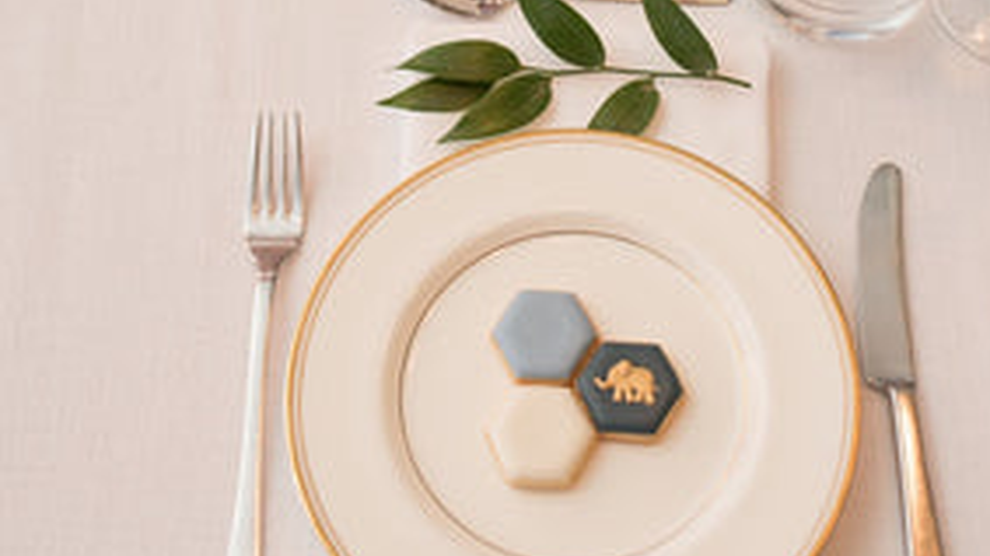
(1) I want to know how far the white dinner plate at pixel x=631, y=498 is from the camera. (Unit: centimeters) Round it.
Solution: 107
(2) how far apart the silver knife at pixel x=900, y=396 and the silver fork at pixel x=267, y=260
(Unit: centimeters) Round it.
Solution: 30
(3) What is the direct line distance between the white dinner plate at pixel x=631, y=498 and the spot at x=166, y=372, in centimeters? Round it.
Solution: 23
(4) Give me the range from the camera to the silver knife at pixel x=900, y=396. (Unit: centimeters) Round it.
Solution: 110
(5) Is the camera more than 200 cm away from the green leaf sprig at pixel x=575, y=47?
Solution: No
